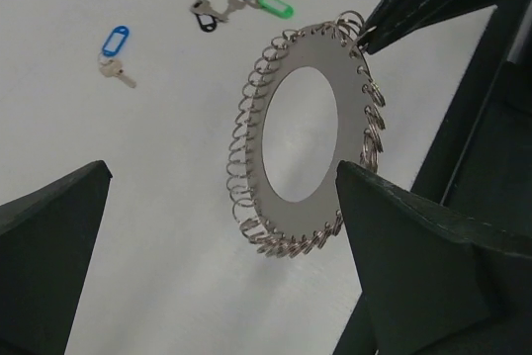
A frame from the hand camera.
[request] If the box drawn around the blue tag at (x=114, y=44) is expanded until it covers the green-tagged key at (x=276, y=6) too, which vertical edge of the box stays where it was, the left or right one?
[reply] left
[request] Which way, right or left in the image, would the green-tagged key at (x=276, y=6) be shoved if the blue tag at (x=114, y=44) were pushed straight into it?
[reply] right
